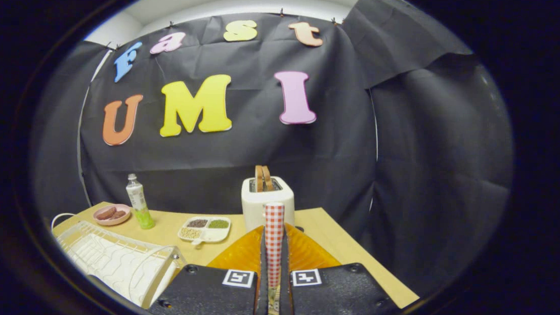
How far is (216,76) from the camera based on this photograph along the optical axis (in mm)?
624

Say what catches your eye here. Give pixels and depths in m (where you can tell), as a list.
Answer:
- plate (221,233): 0.401 m
- pink dish (112,214)
- table (351,247): 0.312 m
- spoon (274,218)
- rack (113,262)
- toaster (268,199)

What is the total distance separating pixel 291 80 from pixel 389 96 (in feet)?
1.551

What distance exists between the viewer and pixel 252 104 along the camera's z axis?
2.173 feet

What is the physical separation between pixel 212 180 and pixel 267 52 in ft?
2.477

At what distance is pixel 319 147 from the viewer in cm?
72.1

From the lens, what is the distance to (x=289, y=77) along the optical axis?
67.9 centimetres

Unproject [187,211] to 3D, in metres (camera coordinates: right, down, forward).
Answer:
(-0.423, 0.284, 0.625)

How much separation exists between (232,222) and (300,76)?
0.773m

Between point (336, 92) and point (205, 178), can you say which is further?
point (336, 92)

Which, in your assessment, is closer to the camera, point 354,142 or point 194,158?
point 194,158

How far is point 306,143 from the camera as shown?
71.1cm

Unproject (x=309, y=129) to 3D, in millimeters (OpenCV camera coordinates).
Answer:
(133, -145, 710)

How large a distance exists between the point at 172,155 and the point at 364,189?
95.6 cm

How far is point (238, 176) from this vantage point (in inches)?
26.16

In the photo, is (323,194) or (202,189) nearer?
(202,189)

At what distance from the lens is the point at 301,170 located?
0.712 meters

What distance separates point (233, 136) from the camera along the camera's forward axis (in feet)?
2.149
